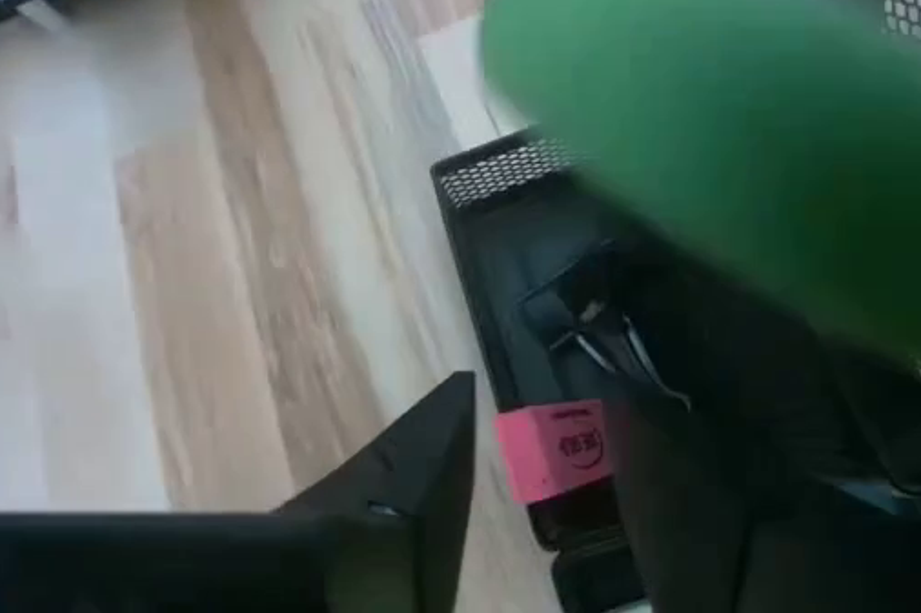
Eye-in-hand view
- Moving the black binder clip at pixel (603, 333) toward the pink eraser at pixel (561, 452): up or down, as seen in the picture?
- down
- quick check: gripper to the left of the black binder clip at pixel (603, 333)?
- yes
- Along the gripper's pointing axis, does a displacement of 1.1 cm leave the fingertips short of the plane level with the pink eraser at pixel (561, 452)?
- yes
